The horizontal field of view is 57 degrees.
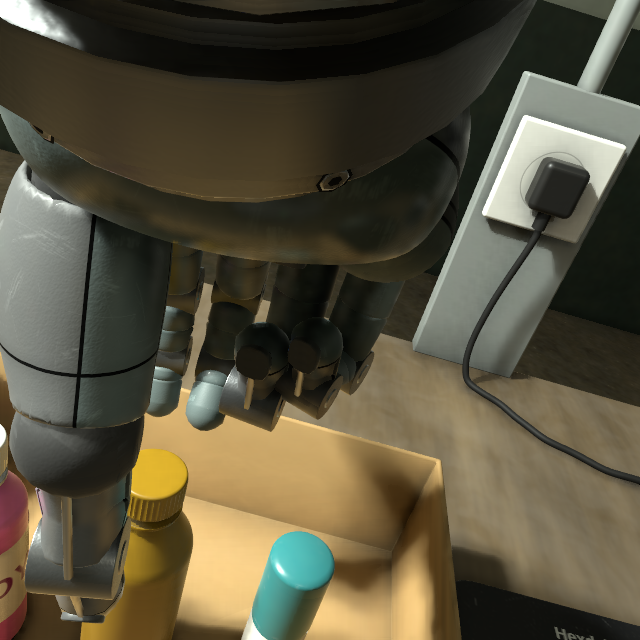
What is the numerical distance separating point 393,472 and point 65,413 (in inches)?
9.34

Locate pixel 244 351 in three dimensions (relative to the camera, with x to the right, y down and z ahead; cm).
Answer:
(-2.0, 0.8, 15.3)

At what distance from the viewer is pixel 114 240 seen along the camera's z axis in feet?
0.35

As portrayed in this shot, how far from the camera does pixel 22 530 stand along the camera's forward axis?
0.746 ft

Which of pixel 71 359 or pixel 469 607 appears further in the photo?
pixel 469 607

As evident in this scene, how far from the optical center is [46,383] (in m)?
0.11

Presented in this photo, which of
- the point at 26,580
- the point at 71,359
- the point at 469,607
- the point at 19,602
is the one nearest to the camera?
the point at 71,359

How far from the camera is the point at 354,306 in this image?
0.18 m

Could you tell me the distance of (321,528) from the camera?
0.35 m

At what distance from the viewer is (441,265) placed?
2548 millimetres

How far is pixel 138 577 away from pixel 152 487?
36mm

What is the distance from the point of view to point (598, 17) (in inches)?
80.32

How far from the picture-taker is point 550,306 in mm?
2589

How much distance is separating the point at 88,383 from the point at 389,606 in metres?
0.27

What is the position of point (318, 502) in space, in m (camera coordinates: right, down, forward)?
(-0.001, 0.106, 0.338)

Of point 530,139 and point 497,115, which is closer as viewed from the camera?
point 530,139

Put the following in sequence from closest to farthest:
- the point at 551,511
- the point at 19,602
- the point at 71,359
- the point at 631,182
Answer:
1. the point at 71,359
2. the point at 19,602
3. the point at 551,511
4. the point at 631,182

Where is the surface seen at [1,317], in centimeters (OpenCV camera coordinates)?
(-6.1, 0.0, 11.2)

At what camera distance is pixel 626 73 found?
2112mm

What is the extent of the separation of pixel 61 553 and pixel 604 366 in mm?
2418

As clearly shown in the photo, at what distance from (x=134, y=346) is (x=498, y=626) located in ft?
0.93

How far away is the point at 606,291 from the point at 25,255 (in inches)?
108.21

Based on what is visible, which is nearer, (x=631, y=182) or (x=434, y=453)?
(x=434, y=453)
